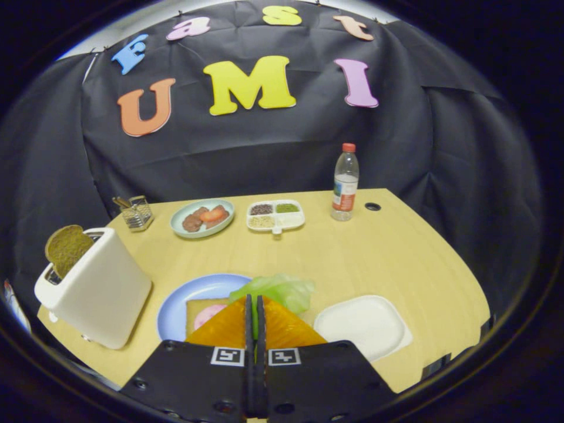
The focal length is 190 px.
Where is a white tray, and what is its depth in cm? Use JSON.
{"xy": [288, 221], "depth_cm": 49.7}
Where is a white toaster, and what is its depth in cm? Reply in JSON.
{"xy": [115, 294], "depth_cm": 20.6}
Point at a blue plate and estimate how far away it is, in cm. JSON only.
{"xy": [214, 285], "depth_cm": 31.6}
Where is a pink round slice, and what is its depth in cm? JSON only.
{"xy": [209, 312], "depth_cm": 23.2}
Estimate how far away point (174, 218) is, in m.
0.550
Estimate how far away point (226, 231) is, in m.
0.501
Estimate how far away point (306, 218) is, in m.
0.533
